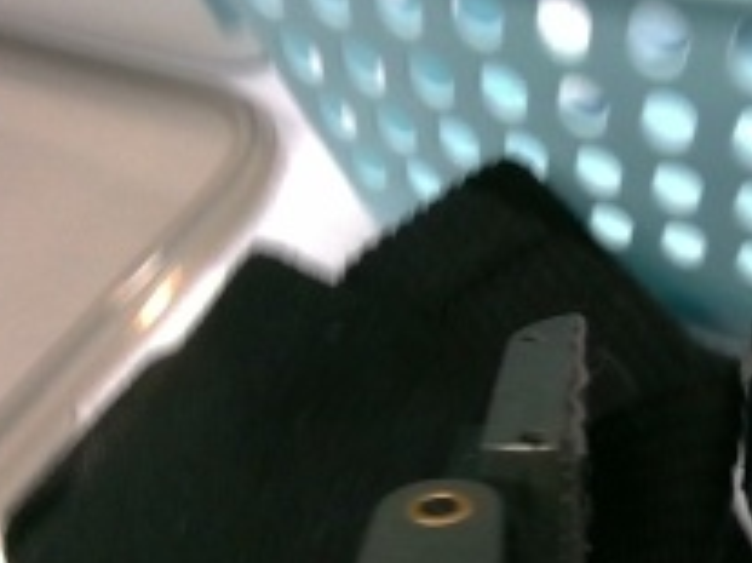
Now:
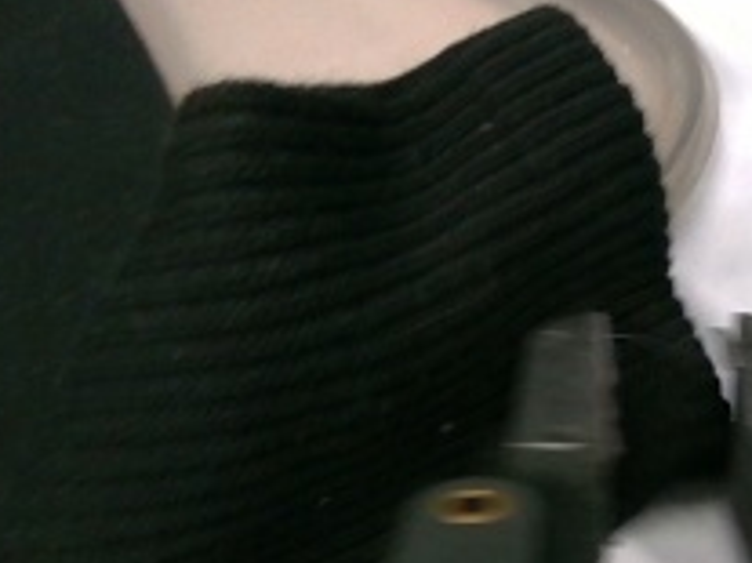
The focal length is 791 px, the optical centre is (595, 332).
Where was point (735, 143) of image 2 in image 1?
[293, 158]
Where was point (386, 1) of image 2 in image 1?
[76, 131]
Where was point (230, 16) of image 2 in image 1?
out of view
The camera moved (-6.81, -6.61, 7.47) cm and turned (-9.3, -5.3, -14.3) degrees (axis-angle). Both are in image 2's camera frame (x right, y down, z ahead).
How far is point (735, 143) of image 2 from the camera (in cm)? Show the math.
In image 1: (293, 158)
Lens distortion: small
With the camera's turn undone = (293, 158) rotated by (9.3, 5.3, 14.3) degrees = (428, -38)
Parallax in x = 428 − 735 = -307 px
Pixels from centre = 428 − 595 = -167 px
Depth = (focal length × move right − pixels from centre × move ahead) / parallax = (791 × (-6.81) − (-167) × 7.47) / (-307) = (-5386.71 − (-1247.49)) / (-307) = -4139.22 / (-307) = 13.5 cm
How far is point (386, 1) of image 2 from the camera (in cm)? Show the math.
In image 1: (76, 131)
Lens distortion: small
With the camera's turn undone = (76, 131) rotated by (9.3, 5.3, 14.3) degrees = (225, -115)
Parallax in x = 225 − 386 = -161 px
Pixels from centre = 225 − 595 = -370 px
Depth = (focal length × move right − pixels from centre × move ahead) / parallax = (791 × (-6.81) − (-370) × 7.47) / (-161) = (-5386.71 − (-2763.9)) / (-161) = -2622.81 / (-161) = 16.3 cm
